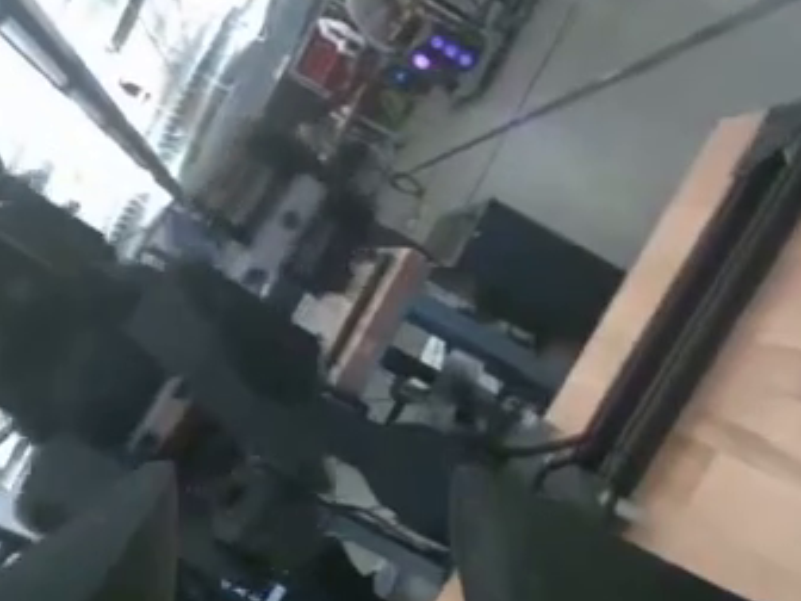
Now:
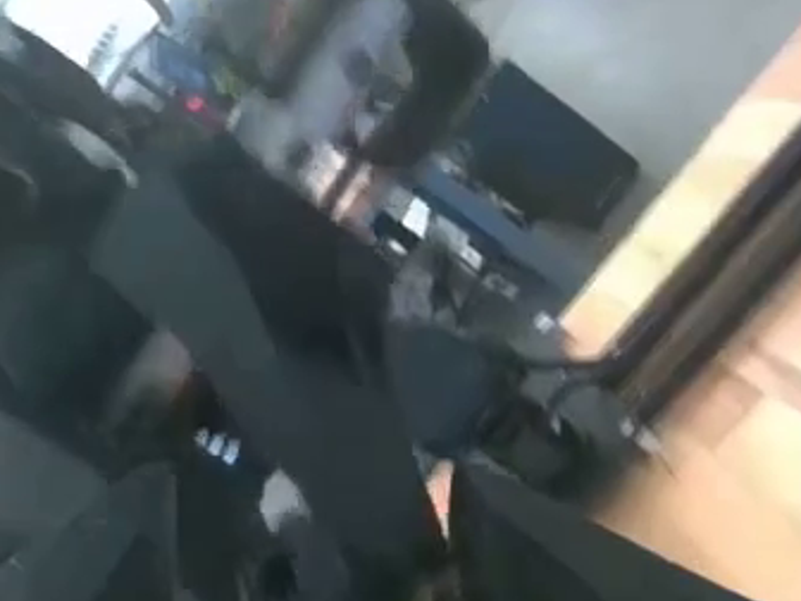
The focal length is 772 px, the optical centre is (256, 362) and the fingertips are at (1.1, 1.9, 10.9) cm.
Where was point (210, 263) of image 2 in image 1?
[202, 333]
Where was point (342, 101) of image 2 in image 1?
[282, 240]
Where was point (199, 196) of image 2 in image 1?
[190, 291]
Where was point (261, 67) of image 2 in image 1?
[234, 222]
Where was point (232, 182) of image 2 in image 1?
[209, 284]
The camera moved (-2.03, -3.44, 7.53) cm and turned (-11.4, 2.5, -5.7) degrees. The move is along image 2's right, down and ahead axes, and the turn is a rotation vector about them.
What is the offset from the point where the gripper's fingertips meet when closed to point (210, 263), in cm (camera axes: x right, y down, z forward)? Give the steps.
In image 1: (202, 333)
Lens distortion: small
With the camera's turn undone = (202, 333) rotated by (11.4, -2.5, 5.7) degrees = (177, 169)
Disparity in y = 169 − 263 = -94 px
Pixels from centre = 169 − 362 = -193 px
Depth = (focal length × move down − pixels from centre × move ahead) / disparity = (772 × (-3.44) − (-193) × 7.53) / (-94) = (-2655.68 − (-1453.29)) / (-94) = -1202.39 / (-94) = 12.8 cm
Right of the camera = (x − centre x) × depth / focal length = (210 − 256) × 12.8 / 772 = -0.8 cm
Down from the camera = (y − centre y) × depth / focal length = (263 − 362) × 12.8 / 772 = -1.6 cm
Offset = (right, down, depth) − fingertips = (-0.8, -1.6, 12.8) − (1.1, 1.9, 10.9) = (-1.9, -3.5, 1.9) cm
Between the fingers? no
